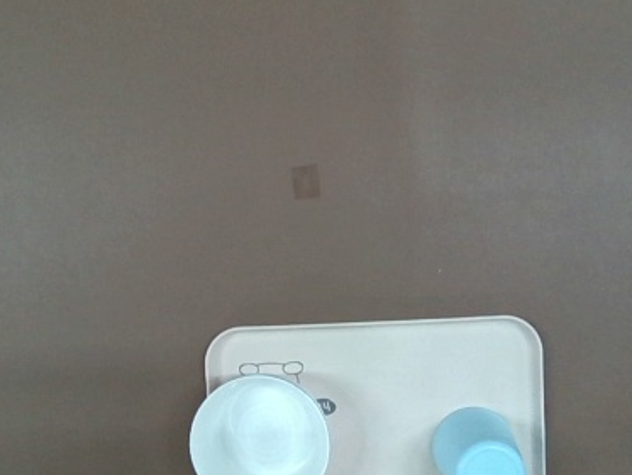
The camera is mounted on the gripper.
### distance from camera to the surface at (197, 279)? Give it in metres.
around 0.610m

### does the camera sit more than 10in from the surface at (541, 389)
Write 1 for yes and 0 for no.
1

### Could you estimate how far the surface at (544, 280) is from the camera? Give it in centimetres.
around 59.3cm

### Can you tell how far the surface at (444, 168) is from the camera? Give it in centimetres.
around 60.2cm

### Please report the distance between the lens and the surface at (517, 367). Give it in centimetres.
around 58.9cm

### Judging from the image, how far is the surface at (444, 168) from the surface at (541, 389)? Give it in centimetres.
around 21.9cm

